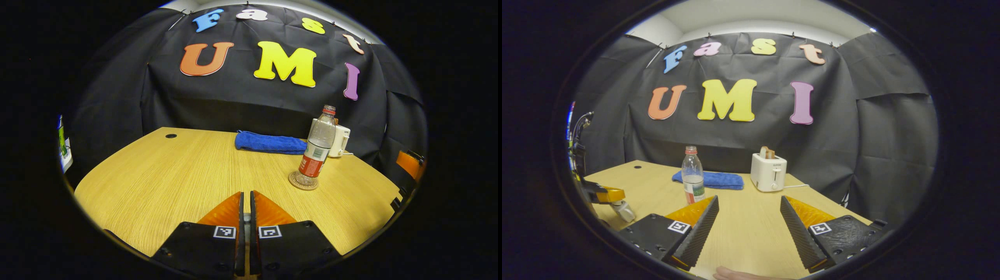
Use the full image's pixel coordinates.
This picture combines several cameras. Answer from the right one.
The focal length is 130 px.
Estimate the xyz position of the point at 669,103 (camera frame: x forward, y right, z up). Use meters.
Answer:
(0.708, -0.598, 0.329)

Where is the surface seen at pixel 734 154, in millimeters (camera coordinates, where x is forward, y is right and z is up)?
(726, -107, -72)

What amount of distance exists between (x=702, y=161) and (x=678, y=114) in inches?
15.17

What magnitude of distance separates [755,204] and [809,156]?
490mm

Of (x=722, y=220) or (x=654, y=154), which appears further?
(x=654, y=154)

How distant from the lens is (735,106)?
2.332 feet

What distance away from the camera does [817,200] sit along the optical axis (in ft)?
1.37

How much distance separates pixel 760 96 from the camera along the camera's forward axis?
0.70 metres

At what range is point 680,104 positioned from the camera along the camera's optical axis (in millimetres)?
708

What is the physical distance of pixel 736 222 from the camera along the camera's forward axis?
0.950 ft

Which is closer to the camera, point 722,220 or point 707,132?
point 722,220

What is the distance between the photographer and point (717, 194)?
46.9 cm

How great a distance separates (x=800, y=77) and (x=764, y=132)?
1.646 feet

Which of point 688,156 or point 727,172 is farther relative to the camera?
point 727,172

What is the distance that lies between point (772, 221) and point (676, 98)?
956 mm

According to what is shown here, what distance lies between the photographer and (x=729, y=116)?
714 mm

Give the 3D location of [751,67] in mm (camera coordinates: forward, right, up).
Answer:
(708, -2, 589)

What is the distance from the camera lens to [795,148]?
28.77 inches

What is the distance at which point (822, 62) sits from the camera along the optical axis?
2.084 feet

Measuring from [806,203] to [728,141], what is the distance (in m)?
0.55

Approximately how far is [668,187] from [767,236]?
0.45 metres
